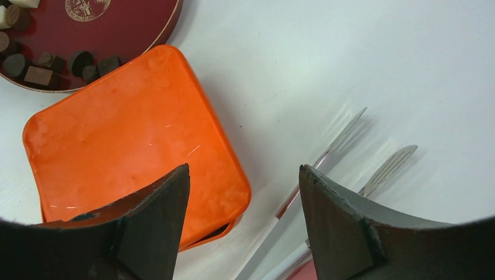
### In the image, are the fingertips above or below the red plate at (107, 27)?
Below.

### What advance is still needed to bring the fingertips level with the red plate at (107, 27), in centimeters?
25.7 centimeters.

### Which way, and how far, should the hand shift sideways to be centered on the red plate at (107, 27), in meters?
0.189 meters left.

